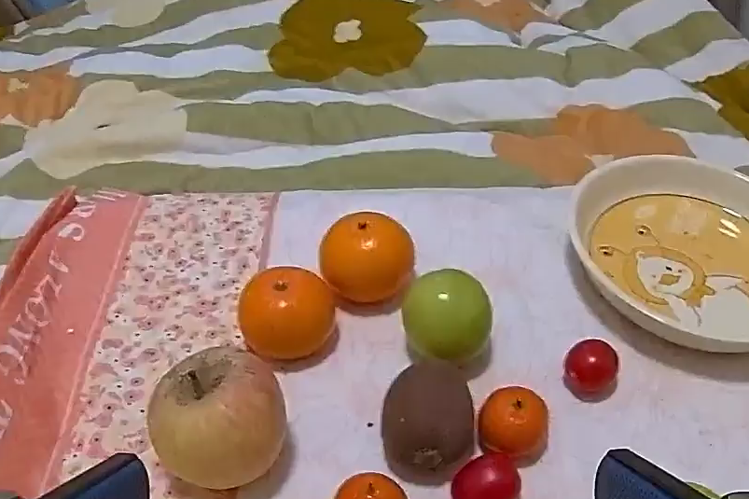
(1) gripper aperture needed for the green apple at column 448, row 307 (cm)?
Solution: 5.0 centimeters
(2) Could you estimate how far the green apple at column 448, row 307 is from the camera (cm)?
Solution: 38.3 centimeters
